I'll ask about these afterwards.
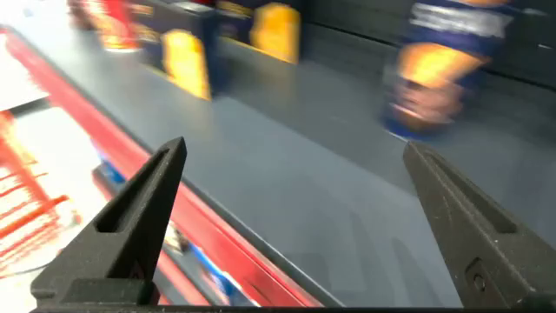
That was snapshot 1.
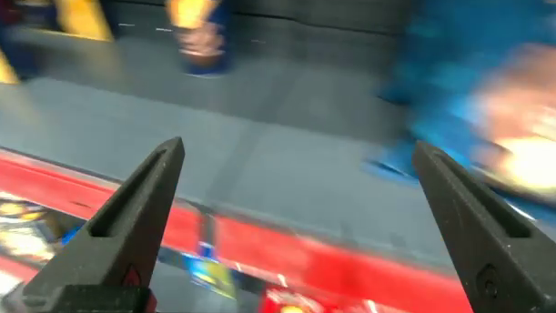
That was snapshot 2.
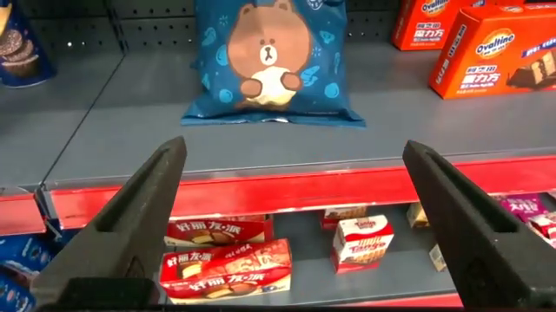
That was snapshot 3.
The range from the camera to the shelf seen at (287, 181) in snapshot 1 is 29.2 centimetres.
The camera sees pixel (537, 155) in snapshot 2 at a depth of 25.1 centimetres.
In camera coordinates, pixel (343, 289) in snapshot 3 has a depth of 59.1 centimetres.
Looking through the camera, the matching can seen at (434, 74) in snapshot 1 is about 29.0 centimetres away.
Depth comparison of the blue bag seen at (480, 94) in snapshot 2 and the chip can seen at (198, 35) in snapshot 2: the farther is the chip can.
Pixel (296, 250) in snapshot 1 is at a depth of 24.0 centimetres.
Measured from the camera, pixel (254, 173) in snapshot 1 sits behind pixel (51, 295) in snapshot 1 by 23.8 centimetres.
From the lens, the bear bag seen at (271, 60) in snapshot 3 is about 31.3 centimetres away.
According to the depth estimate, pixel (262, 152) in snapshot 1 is 32.2 centimetres from the camera.
